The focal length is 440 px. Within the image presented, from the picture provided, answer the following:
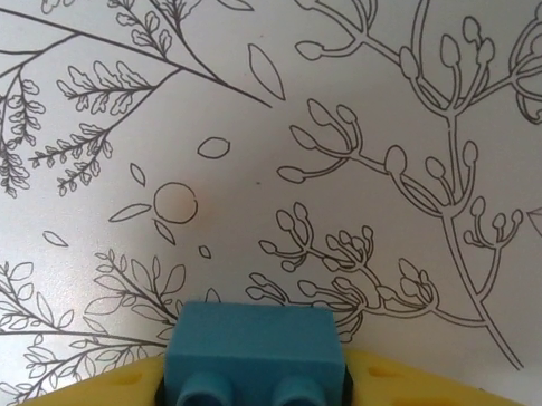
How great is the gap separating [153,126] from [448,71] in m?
0.056

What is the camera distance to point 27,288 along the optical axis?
0.306 feet

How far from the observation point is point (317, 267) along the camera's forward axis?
9.0 cm

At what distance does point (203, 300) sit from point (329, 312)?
27 mm

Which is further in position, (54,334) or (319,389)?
(54,334)

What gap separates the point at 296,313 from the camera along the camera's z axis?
0.293 feet

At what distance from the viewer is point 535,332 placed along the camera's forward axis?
0.093m

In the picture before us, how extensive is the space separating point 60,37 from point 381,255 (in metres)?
0.075

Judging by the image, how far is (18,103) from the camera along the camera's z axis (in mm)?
83

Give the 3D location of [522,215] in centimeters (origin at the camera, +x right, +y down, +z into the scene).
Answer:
(4.9, 0.3, 8.7)

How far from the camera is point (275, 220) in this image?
0.289 feet

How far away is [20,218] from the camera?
3.51 inches

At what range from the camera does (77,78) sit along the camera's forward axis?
8.2 cm

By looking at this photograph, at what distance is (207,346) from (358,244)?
3.6 cm

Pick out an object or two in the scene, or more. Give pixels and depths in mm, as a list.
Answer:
- blue lego (254,355): 75 mm

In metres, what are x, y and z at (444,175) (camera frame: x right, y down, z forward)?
(0.033, -0.005, 0.085)
